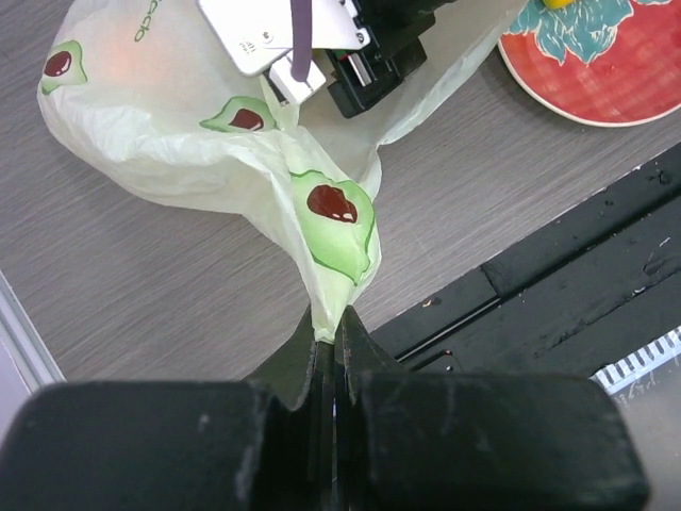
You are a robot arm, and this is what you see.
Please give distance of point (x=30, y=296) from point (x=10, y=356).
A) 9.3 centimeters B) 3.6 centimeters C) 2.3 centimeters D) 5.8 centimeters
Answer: A
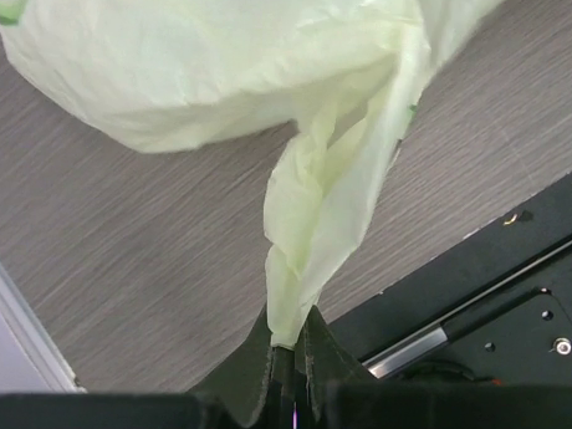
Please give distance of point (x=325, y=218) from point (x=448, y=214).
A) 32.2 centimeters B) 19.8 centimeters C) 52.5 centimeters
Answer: B
